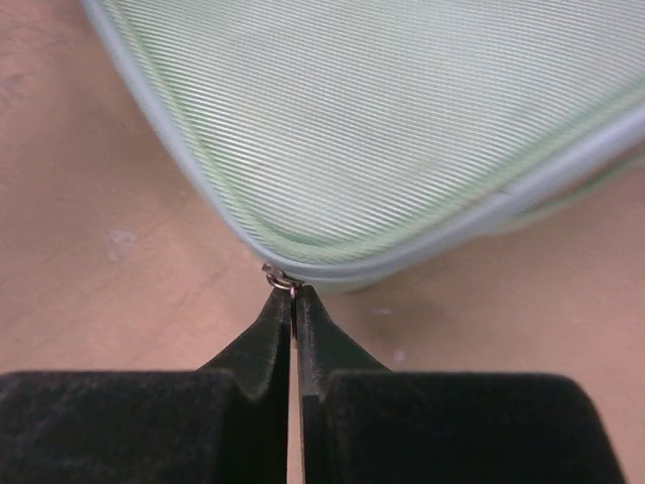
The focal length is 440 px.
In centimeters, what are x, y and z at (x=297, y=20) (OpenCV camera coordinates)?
(-0.9, -7.8, 15.5)

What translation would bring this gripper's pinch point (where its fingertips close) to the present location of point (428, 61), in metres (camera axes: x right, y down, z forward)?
(0.045, -0.079, 0.002)

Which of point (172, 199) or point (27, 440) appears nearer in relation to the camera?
point (27, 440)

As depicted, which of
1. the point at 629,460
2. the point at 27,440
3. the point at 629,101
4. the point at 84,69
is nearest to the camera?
the point at 27,440

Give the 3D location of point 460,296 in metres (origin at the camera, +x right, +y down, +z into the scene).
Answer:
(0.064, 0.026, 0.209)

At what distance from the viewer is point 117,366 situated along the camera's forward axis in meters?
0.208

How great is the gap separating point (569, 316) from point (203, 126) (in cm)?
18.0

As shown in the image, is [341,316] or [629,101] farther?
[341,316]

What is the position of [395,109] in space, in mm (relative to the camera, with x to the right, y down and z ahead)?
(23, -43, 143)

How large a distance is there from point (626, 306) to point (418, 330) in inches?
3.72

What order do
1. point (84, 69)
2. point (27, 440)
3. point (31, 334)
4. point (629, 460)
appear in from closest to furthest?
1. point (27, 440)
2. point (629, 460)
3. point (31, 334)
4. point (84, 69)

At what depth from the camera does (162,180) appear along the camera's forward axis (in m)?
0.228

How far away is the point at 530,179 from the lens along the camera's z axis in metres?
0.130

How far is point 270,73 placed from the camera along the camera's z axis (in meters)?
0.149

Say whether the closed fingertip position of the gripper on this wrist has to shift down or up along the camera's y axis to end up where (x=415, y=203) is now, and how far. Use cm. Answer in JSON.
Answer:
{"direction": "up", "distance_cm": 2.9}

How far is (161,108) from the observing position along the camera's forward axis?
13.5cm

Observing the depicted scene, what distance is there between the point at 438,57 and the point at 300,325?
10.4cm

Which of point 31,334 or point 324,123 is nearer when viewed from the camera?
point 324,123

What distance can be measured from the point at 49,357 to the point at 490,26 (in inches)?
9.55

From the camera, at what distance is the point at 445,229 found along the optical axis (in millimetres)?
128

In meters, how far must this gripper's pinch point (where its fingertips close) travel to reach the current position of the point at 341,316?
0.065

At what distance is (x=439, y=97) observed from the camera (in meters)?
0.145

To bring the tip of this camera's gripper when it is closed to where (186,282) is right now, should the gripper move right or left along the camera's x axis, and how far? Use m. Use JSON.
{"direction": "left", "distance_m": 0.058}

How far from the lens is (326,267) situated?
5.07 inches

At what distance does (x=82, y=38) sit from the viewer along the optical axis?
0.250 m

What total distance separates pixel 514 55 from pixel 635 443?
0.170 meters

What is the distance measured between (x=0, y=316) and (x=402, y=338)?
205 mm
